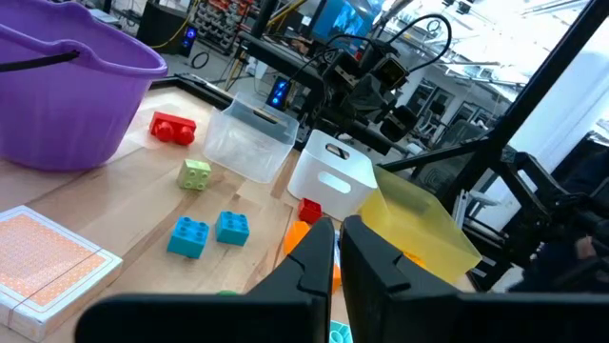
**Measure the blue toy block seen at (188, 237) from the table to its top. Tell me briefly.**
It's 20 mm tall.

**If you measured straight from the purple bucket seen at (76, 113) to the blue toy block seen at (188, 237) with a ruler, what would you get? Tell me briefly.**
Best guess: 151 mm.

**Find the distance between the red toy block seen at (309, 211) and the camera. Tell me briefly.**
It's about 461 mm away.

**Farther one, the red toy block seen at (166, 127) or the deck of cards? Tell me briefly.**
The red toy block is deeper.

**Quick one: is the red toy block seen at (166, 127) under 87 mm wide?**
Yes

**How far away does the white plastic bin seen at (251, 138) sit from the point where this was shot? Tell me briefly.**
It's about 473 mm away.

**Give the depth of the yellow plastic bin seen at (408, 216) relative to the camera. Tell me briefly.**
The camera is 698 mm from the yellow plastic bin seen at (408, 216).

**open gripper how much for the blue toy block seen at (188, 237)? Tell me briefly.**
About 30 mm.

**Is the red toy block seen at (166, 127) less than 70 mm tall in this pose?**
Yes

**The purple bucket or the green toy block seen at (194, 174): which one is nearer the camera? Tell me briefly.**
The purple bucket sits closer.

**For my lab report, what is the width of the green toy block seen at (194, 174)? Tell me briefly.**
Looks like 33 mm.

